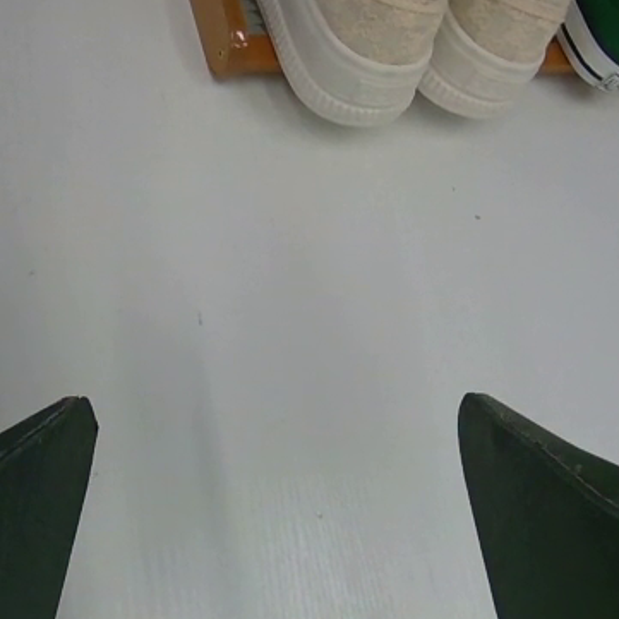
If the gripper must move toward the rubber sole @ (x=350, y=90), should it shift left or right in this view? right
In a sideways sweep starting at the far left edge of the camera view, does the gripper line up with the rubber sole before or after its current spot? after
